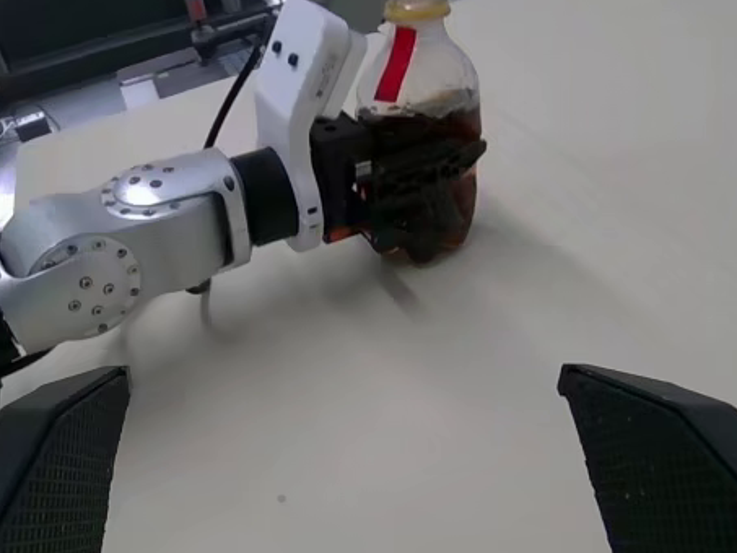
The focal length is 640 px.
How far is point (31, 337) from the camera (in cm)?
29.4
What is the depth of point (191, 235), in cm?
31.1
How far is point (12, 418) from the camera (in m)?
0.08
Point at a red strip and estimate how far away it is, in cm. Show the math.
Location: (392, 80)
Edge pixels: (385, 101), (409, 29)
Apparent span = √((409 - 385)² + (101 - 29)²) = 76 px
True span ≈ 3.8 cm
Distance = focal length · true span / apparent span = 640 · 3.8 / 76 = 32.0 cm
